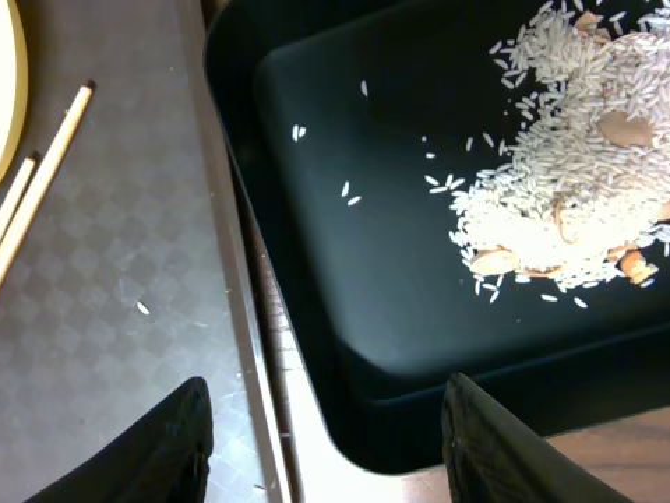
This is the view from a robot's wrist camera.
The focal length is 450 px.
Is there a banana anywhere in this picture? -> No, there isn't.
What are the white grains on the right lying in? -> A black tray
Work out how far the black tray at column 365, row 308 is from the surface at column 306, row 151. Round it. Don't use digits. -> seven centimetres
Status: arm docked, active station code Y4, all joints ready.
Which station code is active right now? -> Y4
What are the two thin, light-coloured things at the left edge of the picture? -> Wooden sticks, like chopsticks
